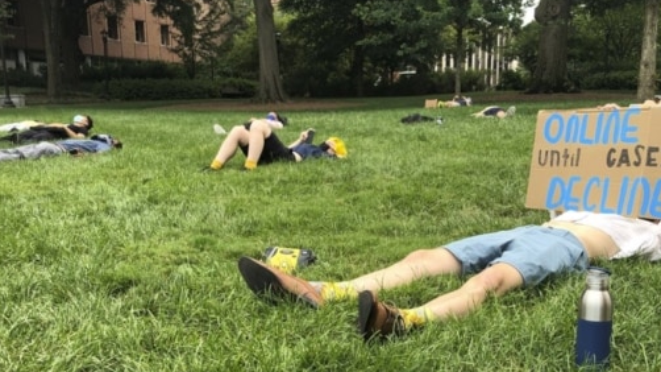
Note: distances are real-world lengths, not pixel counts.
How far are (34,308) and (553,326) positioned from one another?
2.24m

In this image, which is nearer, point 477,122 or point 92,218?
point 92,218

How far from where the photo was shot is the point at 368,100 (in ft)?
93.4

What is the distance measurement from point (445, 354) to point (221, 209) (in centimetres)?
310

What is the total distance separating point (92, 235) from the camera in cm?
425

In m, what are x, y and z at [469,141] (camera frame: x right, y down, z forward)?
(1.91, -0.60, 8.77)

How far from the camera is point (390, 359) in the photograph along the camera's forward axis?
229 centimetres

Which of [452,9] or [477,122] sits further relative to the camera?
[452,9]

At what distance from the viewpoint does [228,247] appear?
13.5 feet

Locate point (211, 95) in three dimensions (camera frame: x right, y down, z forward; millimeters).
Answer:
(-7130, -5410, 39224)

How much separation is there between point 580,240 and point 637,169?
1.65 ft

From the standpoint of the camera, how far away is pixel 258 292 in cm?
293

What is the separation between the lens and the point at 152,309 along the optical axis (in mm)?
2995

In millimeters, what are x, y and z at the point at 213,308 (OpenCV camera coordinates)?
(-516, 542, 2894)

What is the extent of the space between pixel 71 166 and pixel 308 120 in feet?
25.5

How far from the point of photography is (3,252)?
3.82 metres

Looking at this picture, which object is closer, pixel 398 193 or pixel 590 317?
pixel 590 317

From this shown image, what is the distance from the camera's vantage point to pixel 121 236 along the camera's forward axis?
14.0ft

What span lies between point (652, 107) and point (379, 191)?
9.11 feet

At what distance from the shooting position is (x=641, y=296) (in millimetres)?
2904

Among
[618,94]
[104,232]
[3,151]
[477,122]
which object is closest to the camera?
[104,232]

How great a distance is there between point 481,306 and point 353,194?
308 centimetres

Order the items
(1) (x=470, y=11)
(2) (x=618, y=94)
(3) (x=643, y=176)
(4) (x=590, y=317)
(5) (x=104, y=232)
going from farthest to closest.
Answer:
(2) (x=618, y=94) → (1) (x=470, y=11) → (5) (x=104, y=232) → (3) (x=643, y=176) → (4) (x=590, y=317)
